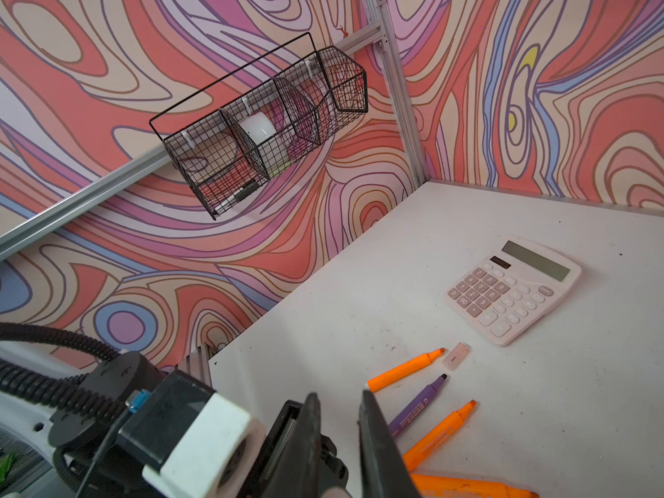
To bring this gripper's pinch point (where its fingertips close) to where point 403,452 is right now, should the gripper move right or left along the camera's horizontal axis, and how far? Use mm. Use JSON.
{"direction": "right", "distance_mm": 84}

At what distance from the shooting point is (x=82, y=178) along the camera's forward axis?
1.616 feet

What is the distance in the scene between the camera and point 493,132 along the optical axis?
59.4 cm

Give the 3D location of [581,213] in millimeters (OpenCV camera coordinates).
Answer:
(430, -58, 473)

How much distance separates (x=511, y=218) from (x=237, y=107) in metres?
0.570

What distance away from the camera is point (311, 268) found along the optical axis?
0.761 metres

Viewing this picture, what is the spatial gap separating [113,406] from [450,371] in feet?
1.190

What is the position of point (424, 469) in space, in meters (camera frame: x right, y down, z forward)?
(0.102, 0.228, 0.306)

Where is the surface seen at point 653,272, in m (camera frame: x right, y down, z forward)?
(0.415, 0.028, 0.354)

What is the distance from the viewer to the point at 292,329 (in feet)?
1.875

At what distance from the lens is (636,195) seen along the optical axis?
44.9 centimetres

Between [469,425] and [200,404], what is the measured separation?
0.320 m

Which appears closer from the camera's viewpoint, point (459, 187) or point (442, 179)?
point (459, 187)

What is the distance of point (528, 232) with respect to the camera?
49.2cm

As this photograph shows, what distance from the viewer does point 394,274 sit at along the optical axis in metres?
0.560

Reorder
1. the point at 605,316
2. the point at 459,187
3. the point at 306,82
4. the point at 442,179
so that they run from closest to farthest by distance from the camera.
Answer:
1. the point at 605,316
2. the point at 306,82
3. the point at 459,187
4. the point at 442,179

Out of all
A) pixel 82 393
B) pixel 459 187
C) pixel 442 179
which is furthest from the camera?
pixel 442 179

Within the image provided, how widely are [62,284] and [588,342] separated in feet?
2.715

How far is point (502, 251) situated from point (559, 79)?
0.287 meters

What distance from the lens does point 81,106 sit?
46.7 cm

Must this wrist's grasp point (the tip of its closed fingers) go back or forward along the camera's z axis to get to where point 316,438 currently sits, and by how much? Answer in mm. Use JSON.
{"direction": "back", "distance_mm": 21}

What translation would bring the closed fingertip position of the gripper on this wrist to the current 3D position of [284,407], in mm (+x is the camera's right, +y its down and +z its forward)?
(-32, 51, 96)

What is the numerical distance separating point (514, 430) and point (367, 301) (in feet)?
0.941

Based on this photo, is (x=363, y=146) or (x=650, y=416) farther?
(x=363, y=146)

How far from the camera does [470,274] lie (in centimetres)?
45.0

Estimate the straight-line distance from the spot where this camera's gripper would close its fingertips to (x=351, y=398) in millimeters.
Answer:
348

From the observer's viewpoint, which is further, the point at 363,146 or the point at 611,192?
the point at 363,146
